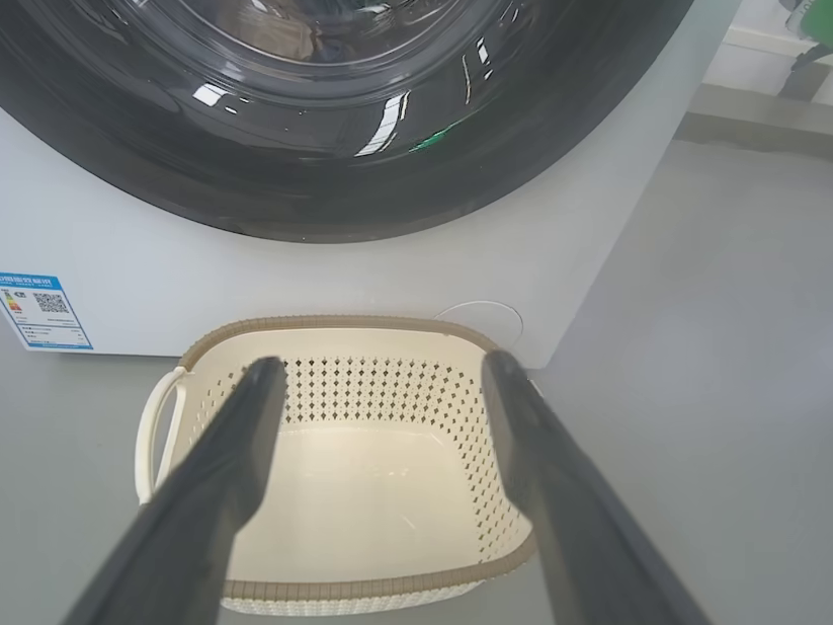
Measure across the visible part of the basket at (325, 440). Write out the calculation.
Physical span ≈ 22.1 cm
Edge pixels: (310, 317), (347, 613)
Span in the image = √((347 − 310)² + (613 − 317)²) = 298 px
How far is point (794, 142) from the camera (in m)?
1.218
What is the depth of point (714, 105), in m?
1.222
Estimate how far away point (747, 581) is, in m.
0.444
